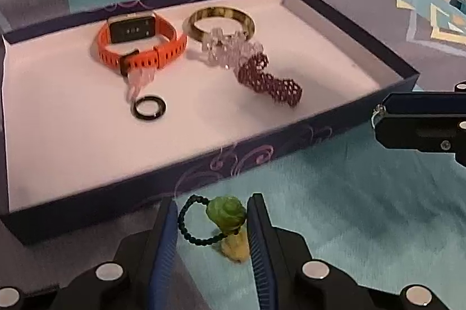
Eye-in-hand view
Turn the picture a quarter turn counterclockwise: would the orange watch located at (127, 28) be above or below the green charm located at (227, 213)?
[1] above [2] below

[2]

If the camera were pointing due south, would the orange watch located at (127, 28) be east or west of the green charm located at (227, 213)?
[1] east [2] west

[1]

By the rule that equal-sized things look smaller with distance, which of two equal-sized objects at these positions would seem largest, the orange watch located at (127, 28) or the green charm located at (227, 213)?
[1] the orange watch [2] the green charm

[2]

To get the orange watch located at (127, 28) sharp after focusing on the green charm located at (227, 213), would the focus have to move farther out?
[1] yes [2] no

[1]

